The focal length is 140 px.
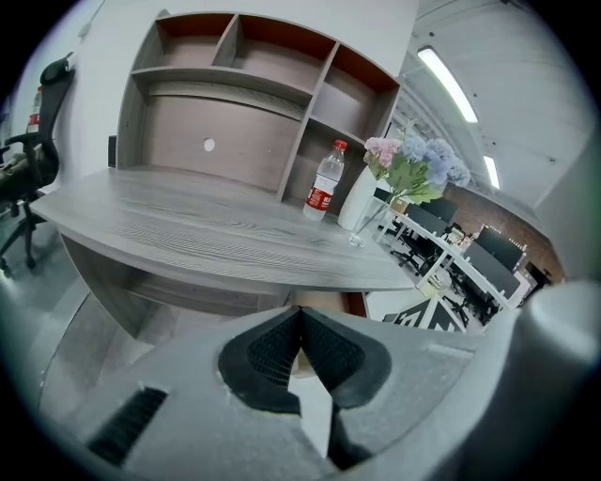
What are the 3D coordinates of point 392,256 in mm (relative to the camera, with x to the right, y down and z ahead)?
(1780, 362, 2455)

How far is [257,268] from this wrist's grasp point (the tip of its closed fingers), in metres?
0.097

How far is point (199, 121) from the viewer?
1.142 feet

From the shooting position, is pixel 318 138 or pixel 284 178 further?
pixel 318 138

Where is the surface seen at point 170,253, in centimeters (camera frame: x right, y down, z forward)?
(-16.3, 1.9, 14.0)

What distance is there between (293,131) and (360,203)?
344 mm

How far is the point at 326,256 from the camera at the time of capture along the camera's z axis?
0.266 meters

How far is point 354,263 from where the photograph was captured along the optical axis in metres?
0.279

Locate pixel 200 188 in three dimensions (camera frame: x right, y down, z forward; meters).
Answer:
(-0.275, -0.137, 0.330)

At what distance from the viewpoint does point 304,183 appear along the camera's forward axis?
54.7cm

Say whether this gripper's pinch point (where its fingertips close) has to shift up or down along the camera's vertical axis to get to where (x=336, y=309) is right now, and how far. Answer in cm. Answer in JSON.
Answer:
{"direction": "down", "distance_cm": 12.6}

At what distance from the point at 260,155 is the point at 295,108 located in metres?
0.205

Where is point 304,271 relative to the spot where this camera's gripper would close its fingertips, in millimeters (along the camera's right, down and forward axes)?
(-2, -3, 98)

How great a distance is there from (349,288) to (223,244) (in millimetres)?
205

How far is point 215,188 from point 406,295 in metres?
2.167

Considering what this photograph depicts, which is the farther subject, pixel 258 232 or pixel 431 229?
pixel 431 229

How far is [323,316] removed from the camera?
0.089 m

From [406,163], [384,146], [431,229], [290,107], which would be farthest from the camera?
[431,229]

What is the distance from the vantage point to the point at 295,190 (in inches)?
21.85

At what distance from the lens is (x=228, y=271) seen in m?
0.159

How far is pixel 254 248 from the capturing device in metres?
0.212

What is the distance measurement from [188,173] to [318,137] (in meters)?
0.491

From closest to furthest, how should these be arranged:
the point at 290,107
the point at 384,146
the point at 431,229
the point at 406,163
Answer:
the point at 406,163
the point at 384,146
the point at 290,107
the point at 431,229

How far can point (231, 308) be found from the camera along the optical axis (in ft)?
1.696

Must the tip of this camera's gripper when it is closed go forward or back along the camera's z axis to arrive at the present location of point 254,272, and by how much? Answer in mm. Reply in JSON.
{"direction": "forward", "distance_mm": 61}

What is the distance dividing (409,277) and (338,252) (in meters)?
2.505

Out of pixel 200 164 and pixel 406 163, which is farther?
pixel 200 164
